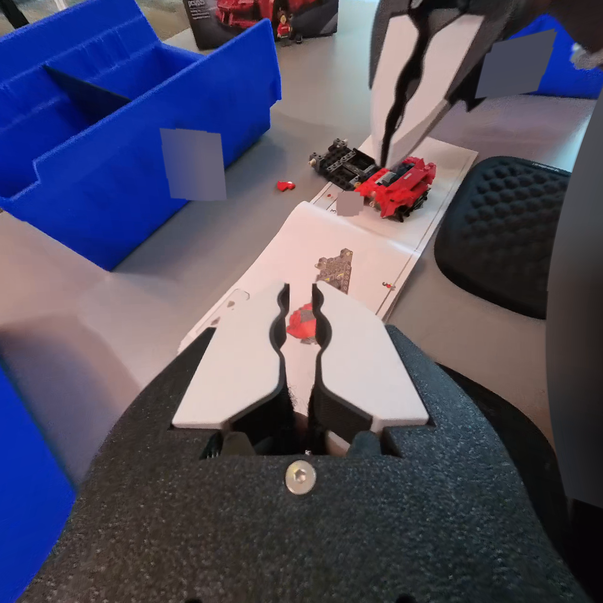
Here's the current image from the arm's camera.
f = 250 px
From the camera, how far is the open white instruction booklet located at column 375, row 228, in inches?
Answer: Approximately 10 inches.
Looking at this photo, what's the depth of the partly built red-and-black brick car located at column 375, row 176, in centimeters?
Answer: The partly built red-and-black brick car located at column 375, row 176 sits about 27 centimeters away.
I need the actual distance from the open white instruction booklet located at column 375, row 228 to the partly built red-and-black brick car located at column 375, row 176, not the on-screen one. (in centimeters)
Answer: About 6 centimeters apart.
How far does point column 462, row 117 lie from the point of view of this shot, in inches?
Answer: It's about 13 inches away.
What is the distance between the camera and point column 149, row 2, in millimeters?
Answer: Around 2627 millimeters.
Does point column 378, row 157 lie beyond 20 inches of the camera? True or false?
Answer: false
